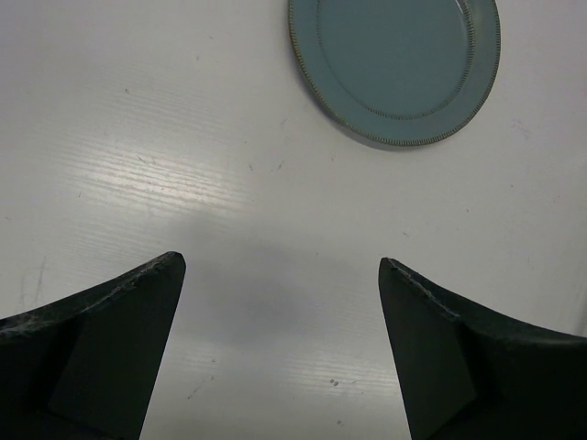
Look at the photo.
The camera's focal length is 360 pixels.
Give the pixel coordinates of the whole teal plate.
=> 393,65
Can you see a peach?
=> No
